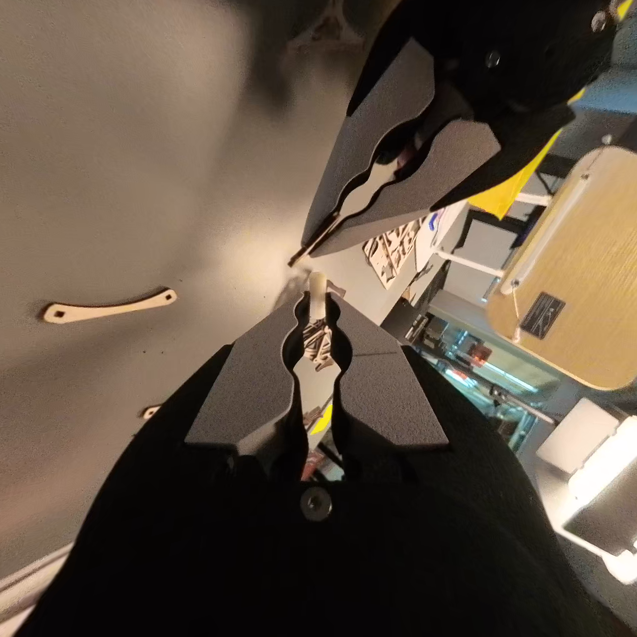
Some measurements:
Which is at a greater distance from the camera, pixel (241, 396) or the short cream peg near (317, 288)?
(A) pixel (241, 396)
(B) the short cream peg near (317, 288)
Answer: B
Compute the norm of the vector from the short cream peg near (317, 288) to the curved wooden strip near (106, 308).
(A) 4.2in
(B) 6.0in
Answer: A
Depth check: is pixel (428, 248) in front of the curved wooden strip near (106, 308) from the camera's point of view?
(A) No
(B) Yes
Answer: A
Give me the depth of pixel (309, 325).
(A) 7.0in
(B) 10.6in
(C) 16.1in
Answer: B
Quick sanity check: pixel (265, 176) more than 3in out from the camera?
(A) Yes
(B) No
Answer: A
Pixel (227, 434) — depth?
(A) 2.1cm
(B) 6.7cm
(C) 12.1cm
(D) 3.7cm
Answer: B
